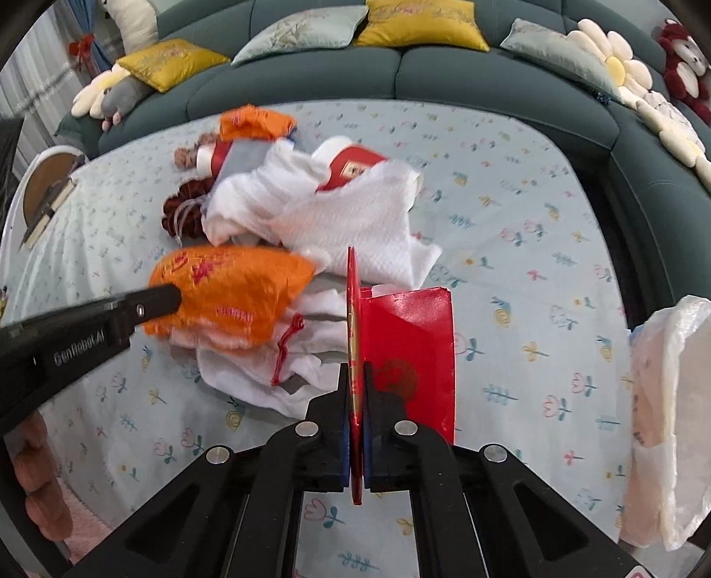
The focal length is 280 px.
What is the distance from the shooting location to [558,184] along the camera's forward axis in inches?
9.50

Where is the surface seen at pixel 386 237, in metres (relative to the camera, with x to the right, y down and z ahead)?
(0.022, -0.036, 0.198)

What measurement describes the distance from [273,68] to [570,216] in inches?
34.56

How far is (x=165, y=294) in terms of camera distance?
0.138 metres

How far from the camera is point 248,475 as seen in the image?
62mm

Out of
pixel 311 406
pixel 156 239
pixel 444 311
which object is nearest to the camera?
pixel 311 406

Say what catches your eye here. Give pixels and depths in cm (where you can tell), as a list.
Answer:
- red envelope (411, 357): 13.0 cm
- white plastic bag (678, 407)
- dark green sofa (402, 80): 60.5 cm
- bed (517, 177): 24.8 cm

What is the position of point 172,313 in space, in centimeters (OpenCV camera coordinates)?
(-11.0, 1.4, 14.7)

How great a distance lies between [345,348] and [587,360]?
0.175m

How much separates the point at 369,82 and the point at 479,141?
520 mm

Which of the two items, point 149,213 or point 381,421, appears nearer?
point 381,421

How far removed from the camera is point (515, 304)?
18.0cm

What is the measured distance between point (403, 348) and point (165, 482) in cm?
18.9

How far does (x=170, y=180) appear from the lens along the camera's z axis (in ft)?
1.010

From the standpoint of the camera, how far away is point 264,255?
17.2 cm

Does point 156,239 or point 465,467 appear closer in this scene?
point 465,467

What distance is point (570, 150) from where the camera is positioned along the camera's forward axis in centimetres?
60.4

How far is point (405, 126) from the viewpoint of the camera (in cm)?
30.6
